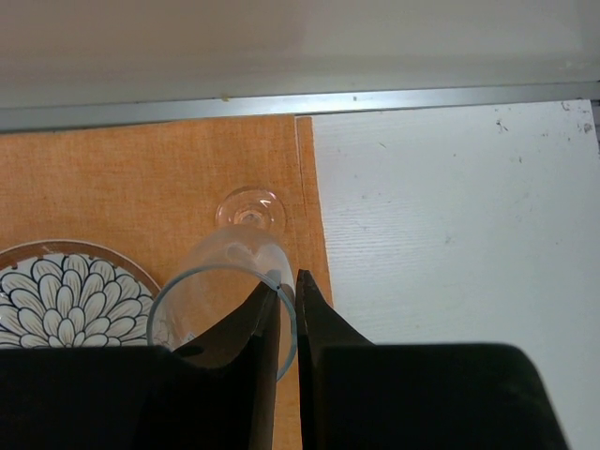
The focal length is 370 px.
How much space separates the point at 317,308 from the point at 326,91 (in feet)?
1.070

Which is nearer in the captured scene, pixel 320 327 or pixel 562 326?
pixel 320 327

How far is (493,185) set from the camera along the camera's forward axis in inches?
15.24

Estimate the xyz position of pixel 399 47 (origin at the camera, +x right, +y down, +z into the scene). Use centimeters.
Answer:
(8.6, -15.9, 32.4)

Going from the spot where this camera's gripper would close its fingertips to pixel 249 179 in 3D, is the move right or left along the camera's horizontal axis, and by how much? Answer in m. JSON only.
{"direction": "left", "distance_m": 0.042}

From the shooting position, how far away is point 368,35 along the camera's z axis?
30.3 centimetres

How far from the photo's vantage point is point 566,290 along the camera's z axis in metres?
0.384

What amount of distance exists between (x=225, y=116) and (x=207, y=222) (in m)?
0.106

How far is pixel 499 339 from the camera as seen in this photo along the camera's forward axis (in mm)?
372

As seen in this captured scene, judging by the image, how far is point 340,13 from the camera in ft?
0.902

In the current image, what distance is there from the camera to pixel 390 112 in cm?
38.2

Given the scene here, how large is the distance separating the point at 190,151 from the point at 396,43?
0.205 m

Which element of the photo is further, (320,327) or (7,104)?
(7,104)

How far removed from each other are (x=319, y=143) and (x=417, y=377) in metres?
0.351

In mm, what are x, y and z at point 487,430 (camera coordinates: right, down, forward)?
(15, 16, 29)

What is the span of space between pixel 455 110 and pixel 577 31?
115 mm

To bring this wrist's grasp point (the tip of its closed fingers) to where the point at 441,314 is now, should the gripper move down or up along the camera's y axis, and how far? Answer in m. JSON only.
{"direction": "down", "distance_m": 0.067}

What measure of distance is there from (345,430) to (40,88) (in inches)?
15.80

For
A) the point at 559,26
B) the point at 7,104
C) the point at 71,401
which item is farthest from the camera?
the point at 7,104

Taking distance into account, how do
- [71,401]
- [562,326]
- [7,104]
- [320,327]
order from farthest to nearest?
[562,326]
[7,104]
[320,327]
[71,401]

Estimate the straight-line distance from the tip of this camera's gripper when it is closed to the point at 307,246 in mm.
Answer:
191

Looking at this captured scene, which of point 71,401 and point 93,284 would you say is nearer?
point 71,401

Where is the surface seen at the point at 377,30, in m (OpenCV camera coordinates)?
(0.061, -0.160, 0.298)

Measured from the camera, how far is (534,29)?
1.025 feet

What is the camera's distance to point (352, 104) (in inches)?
14.95

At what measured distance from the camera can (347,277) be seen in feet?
1.184

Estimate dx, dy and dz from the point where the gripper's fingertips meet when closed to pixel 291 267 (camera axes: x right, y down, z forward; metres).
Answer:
(-0.005, 0.017, 0.190)
